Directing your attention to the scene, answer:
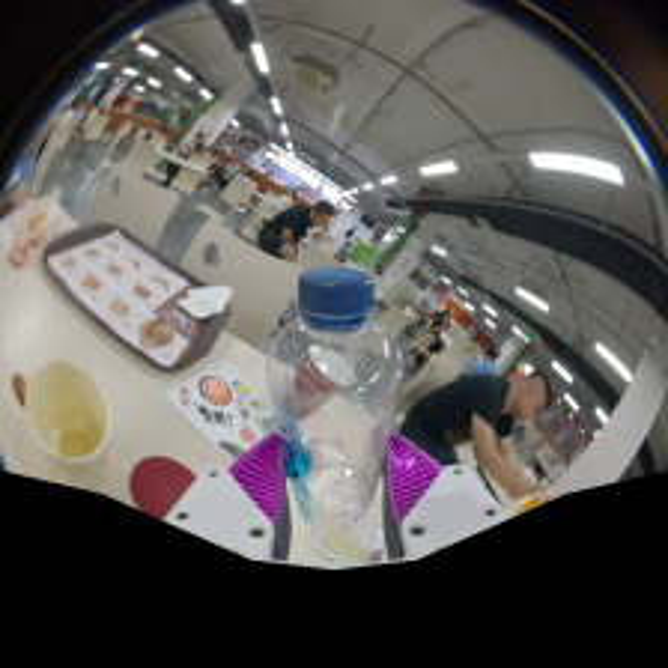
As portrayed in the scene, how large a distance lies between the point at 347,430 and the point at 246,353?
1.429ft

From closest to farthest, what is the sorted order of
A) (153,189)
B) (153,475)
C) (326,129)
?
1. (153,475)
2. (153,189)
3. (326,129)

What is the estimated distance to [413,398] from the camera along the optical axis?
4.678 feet

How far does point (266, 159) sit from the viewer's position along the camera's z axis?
5.840m

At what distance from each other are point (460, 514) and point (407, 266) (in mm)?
6818

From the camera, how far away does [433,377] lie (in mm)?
1399

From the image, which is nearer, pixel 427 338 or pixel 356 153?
pixel 427 338

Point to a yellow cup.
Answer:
(67, 413)

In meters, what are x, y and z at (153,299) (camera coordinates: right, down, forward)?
(-0.332, -0.060, 0.388)

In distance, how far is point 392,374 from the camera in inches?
3.75

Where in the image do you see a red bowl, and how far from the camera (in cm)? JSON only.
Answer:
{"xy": [162, 481], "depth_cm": 19.4}

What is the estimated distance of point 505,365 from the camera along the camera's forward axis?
616.4cm

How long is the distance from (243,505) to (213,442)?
26.8 centimetres

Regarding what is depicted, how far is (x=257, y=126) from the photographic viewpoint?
210.22 inches

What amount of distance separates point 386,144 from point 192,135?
456.4 centimetres

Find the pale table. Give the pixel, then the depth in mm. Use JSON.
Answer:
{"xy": [120, 353], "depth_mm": 270}

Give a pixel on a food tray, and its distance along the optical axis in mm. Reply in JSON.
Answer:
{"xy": [120, 284], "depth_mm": 341}

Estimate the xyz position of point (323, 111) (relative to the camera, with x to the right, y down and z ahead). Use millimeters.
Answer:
(-258, -4712, 4010)

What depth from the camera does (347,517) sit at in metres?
0.131

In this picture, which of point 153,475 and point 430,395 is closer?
point 153,475

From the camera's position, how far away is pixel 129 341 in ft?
0.924
